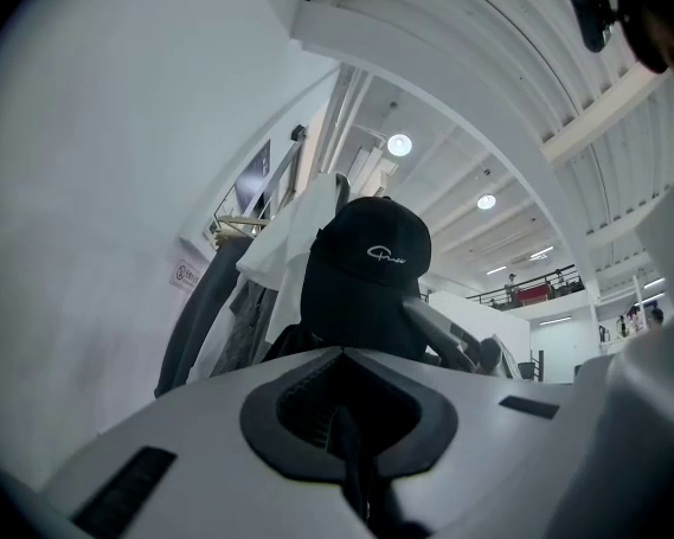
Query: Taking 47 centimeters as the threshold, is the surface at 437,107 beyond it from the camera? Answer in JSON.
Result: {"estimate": true}
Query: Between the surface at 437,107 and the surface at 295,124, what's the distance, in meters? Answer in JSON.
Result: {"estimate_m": 1.207}
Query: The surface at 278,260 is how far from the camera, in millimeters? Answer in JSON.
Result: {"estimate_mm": 365}
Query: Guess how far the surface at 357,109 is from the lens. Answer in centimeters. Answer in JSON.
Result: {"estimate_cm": 260.4}
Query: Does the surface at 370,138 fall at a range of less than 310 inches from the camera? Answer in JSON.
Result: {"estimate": true}
